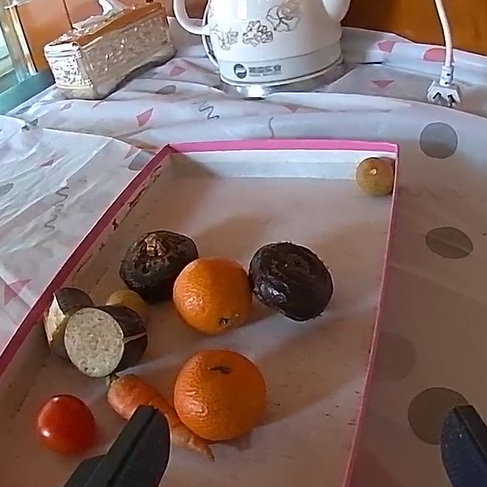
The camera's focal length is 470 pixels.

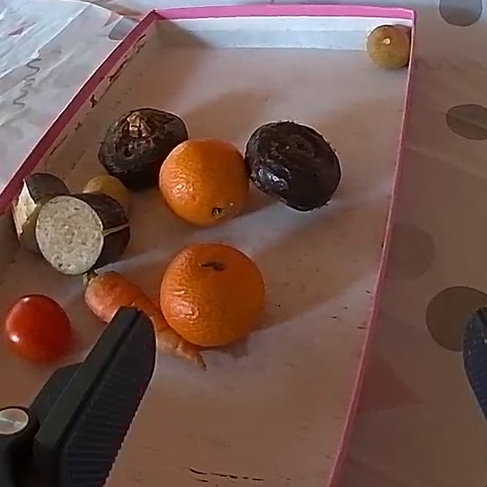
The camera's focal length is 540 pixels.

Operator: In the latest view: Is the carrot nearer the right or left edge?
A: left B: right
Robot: A
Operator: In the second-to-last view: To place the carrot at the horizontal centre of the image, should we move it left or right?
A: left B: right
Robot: B
